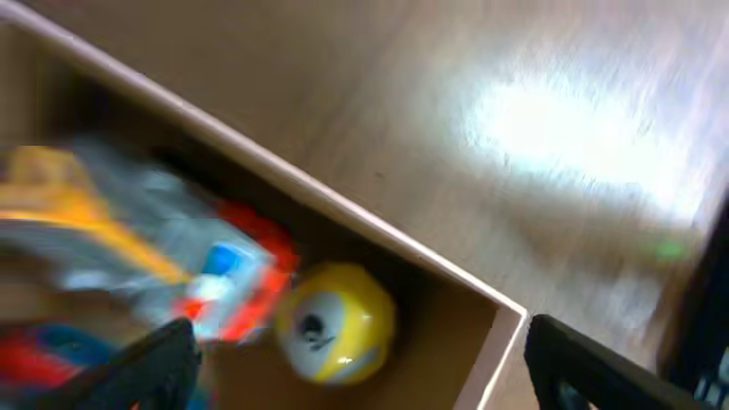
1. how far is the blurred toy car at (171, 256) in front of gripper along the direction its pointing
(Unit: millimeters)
31 millimeters
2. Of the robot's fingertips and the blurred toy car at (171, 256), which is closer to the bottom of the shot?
the robot's fingertips
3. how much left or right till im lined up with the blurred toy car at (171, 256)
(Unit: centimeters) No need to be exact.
left: 6 centimeters
